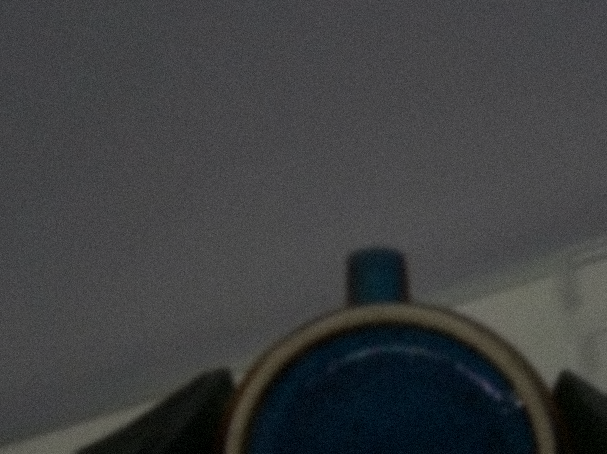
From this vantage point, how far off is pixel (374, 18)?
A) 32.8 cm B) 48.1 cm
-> B
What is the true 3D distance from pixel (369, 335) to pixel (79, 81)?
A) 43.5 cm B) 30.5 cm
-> A
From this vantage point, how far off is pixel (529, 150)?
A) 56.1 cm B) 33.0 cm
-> A
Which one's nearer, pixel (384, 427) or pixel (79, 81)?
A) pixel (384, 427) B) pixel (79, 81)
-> A
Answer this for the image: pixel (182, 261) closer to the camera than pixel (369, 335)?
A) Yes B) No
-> B
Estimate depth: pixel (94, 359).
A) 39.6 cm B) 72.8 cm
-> B
